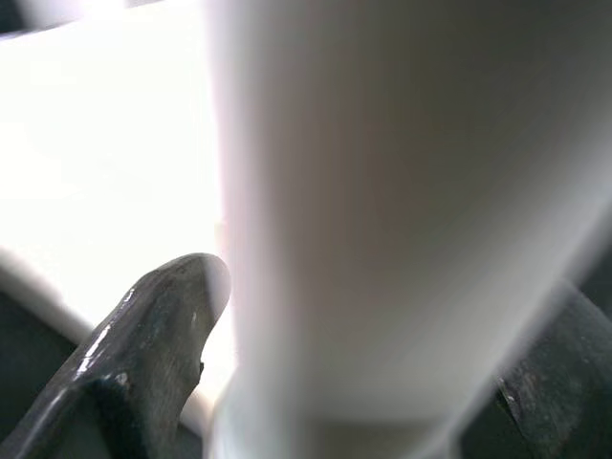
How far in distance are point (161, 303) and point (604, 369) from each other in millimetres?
71

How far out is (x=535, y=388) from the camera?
65mm

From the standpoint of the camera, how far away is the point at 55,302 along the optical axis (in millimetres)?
158

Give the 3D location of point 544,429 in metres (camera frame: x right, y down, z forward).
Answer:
(0.040, 0.035, 0.065)

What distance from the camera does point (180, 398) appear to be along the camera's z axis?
72mm

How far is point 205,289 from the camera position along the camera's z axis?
8.6 centimetres

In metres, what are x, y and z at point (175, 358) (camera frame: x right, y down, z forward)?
(-0.024, 0.024, 0.070)

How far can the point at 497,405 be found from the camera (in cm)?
6.9

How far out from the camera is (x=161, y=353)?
2.57 inches

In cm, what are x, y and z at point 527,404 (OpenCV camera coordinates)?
(3.8, 3.1, 6.5)

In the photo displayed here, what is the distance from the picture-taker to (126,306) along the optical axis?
0.070 meters

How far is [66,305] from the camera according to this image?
15.6 centimetres

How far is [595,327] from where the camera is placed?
0.202 feet
